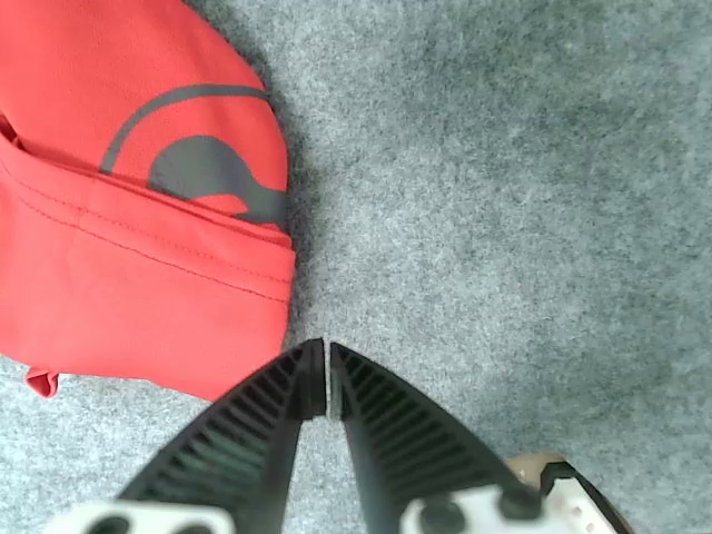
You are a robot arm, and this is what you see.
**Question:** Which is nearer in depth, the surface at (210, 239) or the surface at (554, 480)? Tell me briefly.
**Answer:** It looks like the surface at (210, 239) is nearer.

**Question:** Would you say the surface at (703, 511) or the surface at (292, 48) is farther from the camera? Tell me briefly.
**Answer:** The surface at (703, 511) lies farther out.

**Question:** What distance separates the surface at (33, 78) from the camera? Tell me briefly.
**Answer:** The camera is 0.161 m from the surface at (33, 78).

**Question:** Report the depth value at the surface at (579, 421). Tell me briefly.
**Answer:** That's 0.239 m.

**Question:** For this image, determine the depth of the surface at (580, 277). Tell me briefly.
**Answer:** The camera is 0.221 m from the surface at (580, 277).

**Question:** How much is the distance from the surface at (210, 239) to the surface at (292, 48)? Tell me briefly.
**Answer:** 0.088 m

